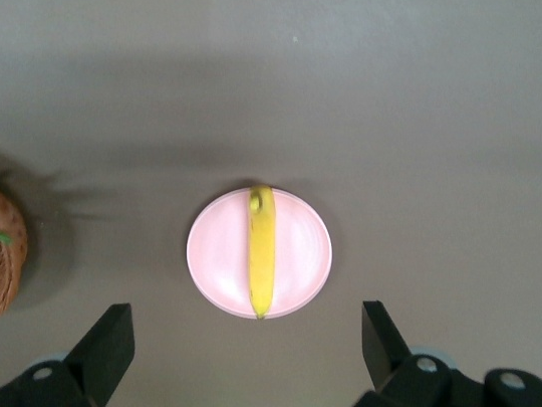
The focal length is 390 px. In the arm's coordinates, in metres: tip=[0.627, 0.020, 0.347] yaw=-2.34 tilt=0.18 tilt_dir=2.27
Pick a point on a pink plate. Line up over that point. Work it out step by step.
Pink plate: at (212, 251)
Where the gripper would land: (266, 134)
Error right in the picture ≈ -0.078 m
Error up in the picture ≈ -0.162 m
Picture right, in the arm's axes = (cos(yaw), sin(yaw)) = (cos(-2.34), sin(-2.34)) = (-0.696, -0.718)
Picture up, in the arm's axes = (-sin(yaw), cos(yaw)) = (0.718, -0.696)
Move = error right · picture right + error up · picture up = -0.078 · (-0.696, -0.718) + (-0.162) · (0.718, -0.696) = (-0.062, 0.169) m
New position = tip + move = (0.627, 0.020) + (-0.062, 0.169) = (0.565, 0.189) m
Length of the move = √((-0.062)² + 0.169²) = 0.180 m
Lined up before moving (within 0.02 m)? 0.180 ≥ 0.02, so no
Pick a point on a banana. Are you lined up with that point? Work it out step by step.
Banana: at (261, 251)
Where the gripper would land: (266, 134)
Error right in the picture ≈ -0.008 m
Error up in the picture ≈ -0.146 m
Picture right, in the arm's axes = (cos(yaw), sin(yaw)) = (cos(-2.34), sin(-2.34)) = (-0.696, -0.718)
Picture up, in the arm's axes = (-sin(yaw), cos(yaw)) = (0.718, -0.696)
Move = error right · picture right + error up · picture up = -0.008 · (-0.696, -0.718) + (-0.146) · (0.718, -0.696) = (-0.099, 0.107) m
New position = tip + move = (0.627, 0.020) + (-0.099, 0.107) = (0.528, 0.127) m
Length of the move = √((-0.099)² + 0.107²) = 0.146 m
Lined up (within 0.02 m)? 0.146 ≥ 0.02, so no
